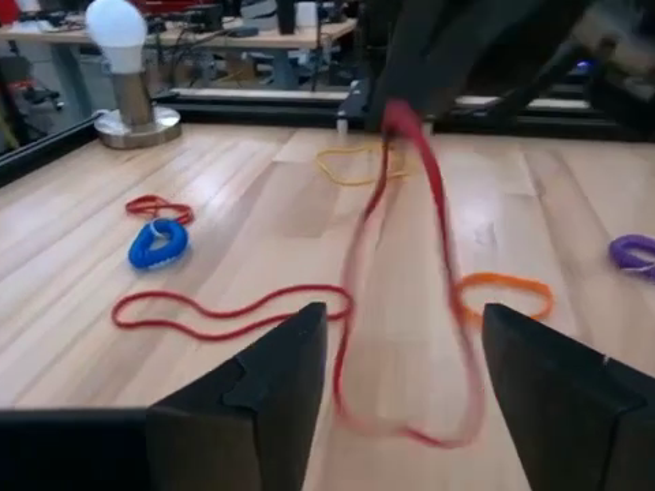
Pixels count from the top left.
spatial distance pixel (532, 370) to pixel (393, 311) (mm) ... 201
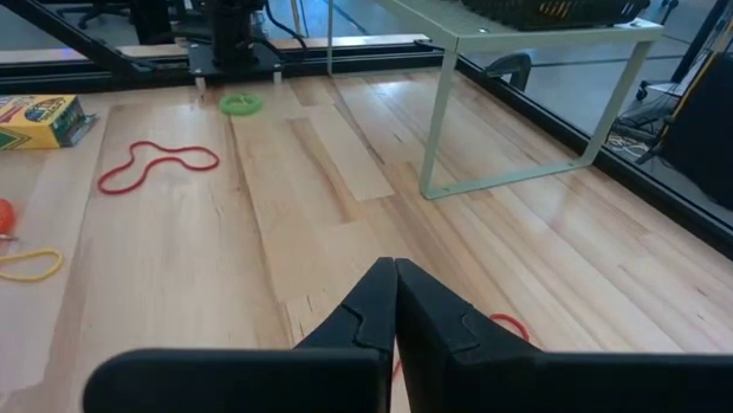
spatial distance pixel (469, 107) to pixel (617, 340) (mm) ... 372
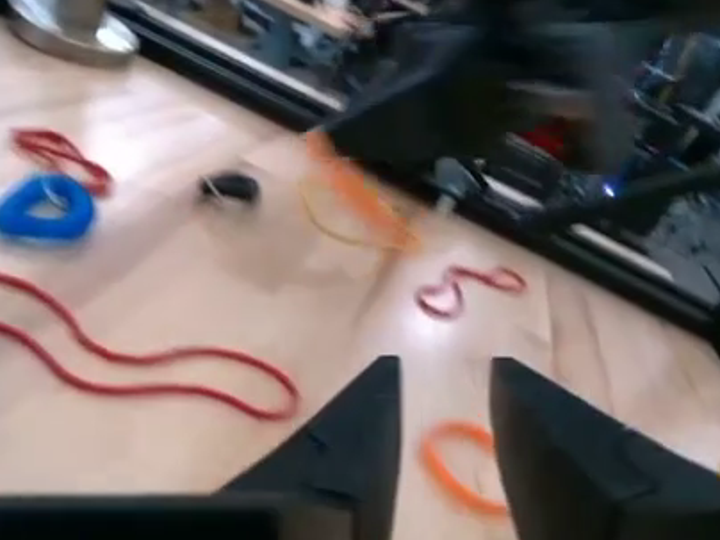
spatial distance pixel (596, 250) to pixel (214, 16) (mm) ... 3132
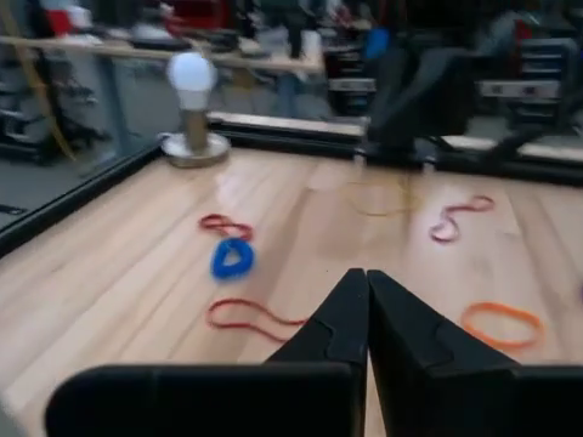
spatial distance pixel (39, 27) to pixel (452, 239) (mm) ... 2528
